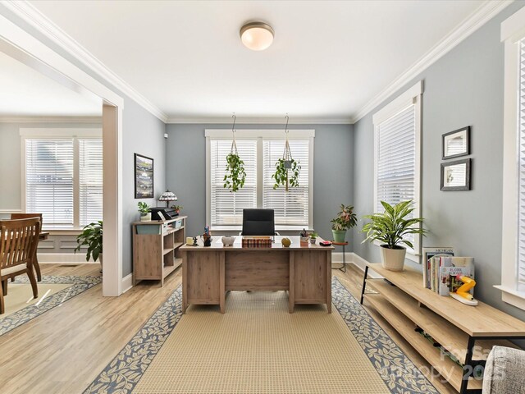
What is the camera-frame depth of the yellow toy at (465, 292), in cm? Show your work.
Opposite edges: (464, 275), (464, 304)
Real size parallel to the image plane ≈ 22.0 cm
Apparent size = 304 - 275 = 29 px
Focal length ≈ 250 px
Distance = focal length · real size / apparent size = 250 · 22.0 / 29 = 189.7 cm
